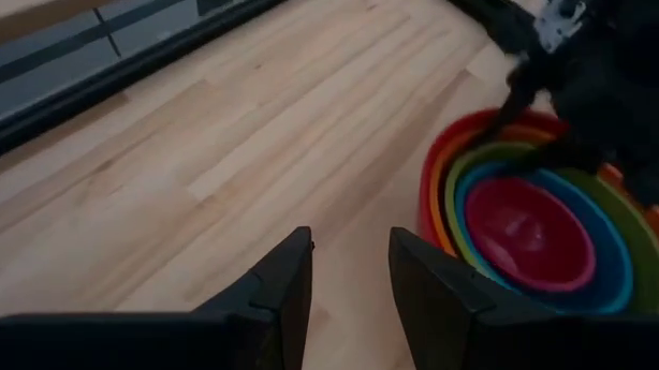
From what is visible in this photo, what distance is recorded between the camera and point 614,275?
0.288 meters

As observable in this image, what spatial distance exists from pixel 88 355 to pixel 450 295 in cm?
5.9

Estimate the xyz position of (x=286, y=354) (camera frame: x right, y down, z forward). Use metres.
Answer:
(-0.008, 0.031, 0.063)

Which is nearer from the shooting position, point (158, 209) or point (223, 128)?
point (158, 209)

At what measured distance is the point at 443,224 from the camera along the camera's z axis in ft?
0.879

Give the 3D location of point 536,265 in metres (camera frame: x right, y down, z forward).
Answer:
(0.184, 0.072, 0.308)

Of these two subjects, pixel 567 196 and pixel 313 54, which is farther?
pixel 313 54

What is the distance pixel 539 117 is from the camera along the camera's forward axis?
32.7 centimetres

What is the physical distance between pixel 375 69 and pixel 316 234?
0.253 m

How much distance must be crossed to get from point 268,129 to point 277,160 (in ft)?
0.135

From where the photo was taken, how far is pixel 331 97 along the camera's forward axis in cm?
43.0

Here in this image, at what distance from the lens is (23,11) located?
34.6 cm

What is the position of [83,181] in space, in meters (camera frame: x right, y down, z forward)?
(-0.227, -0.003, 0.315)

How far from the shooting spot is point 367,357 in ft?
0.983

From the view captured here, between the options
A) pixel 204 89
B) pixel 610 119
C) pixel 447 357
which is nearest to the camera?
pixel 447 357

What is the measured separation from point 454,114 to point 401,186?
0.149 metres

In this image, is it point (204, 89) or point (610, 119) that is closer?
point (610, 119)

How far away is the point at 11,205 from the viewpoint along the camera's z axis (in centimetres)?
29.3

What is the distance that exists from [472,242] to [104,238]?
0.311m

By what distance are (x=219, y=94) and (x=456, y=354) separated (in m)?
0.385

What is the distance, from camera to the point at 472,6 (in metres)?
0.580

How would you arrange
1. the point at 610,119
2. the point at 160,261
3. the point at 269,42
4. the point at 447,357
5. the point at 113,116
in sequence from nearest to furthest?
the point at 447,357
the point at 610,119
the point at 160,261
the point at 113,116
the point at 269,42

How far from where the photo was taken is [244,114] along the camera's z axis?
389mm
